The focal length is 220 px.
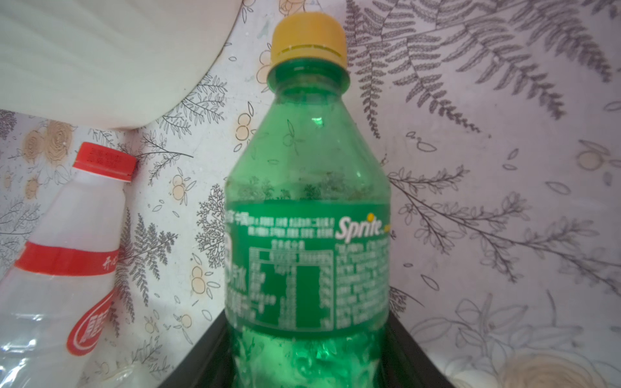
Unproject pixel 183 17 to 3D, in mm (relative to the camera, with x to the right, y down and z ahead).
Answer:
(-66, -86, 117)

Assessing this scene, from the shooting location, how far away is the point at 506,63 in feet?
0.318

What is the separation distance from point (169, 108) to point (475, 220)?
19.3 centimetres

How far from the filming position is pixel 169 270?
149mm

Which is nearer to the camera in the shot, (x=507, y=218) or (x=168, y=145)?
(x=507, y=218)

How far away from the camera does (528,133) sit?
0.305 ft

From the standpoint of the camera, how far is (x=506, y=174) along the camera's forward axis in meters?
0.095

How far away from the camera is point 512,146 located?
0.094 m

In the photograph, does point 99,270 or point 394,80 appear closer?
point 394,80

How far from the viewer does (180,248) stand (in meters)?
0.147

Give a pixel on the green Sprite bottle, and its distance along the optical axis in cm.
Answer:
(307,235), 5.5 cm

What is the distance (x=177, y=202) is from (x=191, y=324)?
7.5cm

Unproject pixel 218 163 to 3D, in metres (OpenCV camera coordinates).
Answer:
(-0.057, -0.015, 0.142)

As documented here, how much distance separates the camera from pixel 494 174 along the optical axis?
3.77 inches

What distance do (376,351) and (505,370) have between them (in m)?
0.071

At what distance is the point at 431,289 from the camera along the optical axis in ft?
0.331

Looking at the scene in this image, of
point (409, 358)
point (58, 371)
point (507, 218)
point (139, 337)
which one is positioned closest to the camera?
point (409, 358)

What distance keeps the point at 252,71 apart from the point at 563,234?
6.71 inches
